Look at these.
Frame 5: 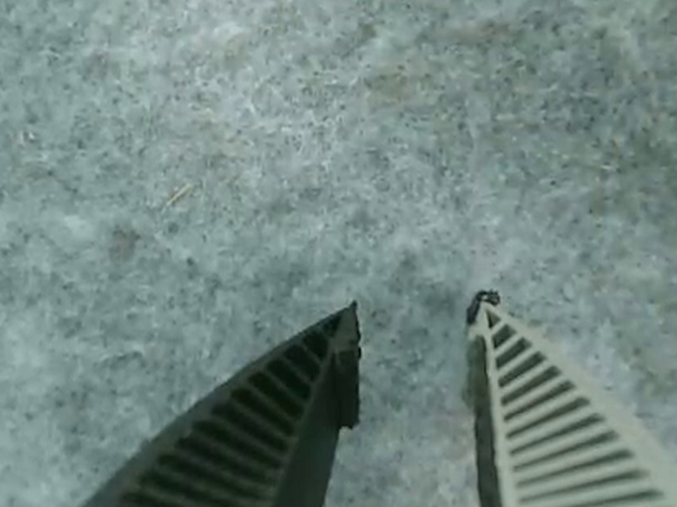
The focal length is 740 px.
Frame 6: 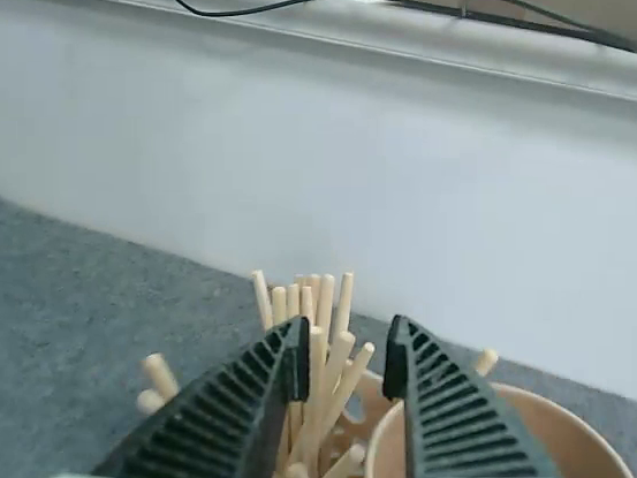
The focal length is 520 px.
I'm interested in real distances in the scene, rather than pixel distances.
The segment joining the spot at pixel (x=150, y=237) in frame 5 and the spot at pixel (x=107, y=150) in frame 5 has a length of 1.8 centimetres.
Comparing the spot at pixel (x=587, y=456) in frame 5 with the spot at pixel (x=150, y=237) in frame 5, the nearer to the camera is the spot at pixel (x=587, y=456) in frame 5.
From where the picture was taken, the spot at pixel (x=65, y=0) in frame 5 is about 14.2 centimetres away.
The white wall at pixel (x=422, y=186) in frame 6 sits 39.8 centimetres from the camera.
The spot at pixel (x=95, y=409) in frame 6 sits 37.0 centimetres from the camera.
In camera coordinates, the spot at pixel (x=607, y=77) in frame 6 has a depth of 29.3 centimetres.
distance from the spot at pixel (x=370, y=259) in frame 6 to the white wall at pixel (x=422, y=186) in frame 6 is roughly 8.6 centimetres
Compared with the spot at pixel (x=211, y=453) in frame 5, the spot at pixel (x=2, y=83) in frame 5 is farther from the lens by 5.0 centimetres.
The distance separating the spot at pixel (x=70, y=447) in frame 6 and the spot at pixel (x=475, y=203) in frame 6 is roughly 32.2 centimetres.
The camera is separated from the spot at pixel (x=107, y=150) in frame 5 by 14.0 centimetres.
